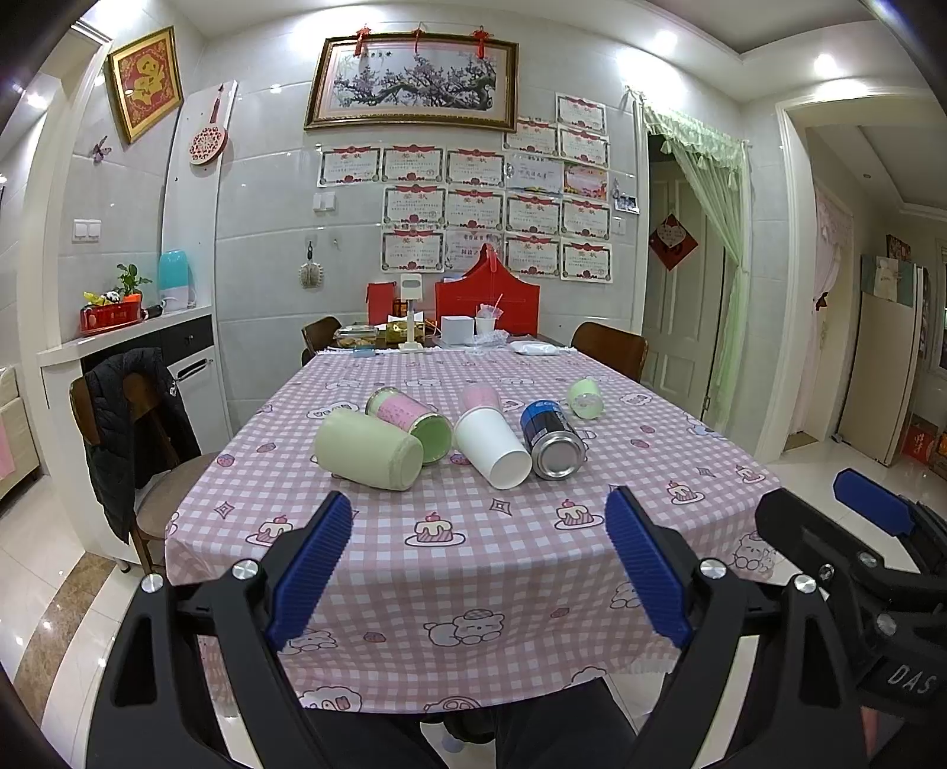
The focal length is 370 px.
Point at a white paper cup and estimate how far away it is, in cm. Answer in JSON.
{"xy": [490, 446], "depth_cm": 40.1}
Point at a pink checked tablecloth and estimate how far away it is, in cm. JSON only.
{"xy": [474, 549], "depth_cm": 30.9}
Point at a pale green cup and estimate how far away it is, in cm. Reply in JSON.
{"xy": [367, 451], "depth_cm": 36.8}
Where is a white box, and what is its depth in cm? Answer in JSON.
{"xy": [457, 329], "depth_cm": 123.2}
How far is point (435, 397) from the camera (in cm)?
70.2
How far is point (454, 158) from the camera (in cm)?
139.1
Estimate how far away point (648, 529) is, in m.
0.087
